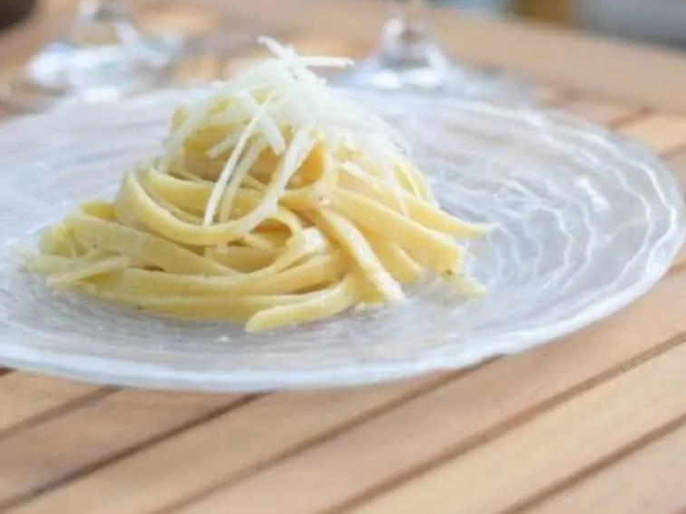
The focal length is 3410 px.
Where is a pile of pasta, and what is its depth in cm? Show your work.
Position in the image: (265, 210)
Endpoints: (41, 238), (486, 226)
Apparent size = √((486 − 41)² + (238 − 226)²) = 445 px
True size ≈ 10.7 cm
Depth = focal length × true size / apparent size = 3410 × 10.7 / 445 = 82.0 cm
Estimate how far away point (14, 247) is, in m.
0.843
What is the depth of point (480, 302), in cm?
79.7
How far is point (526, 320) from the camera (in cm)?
77.4
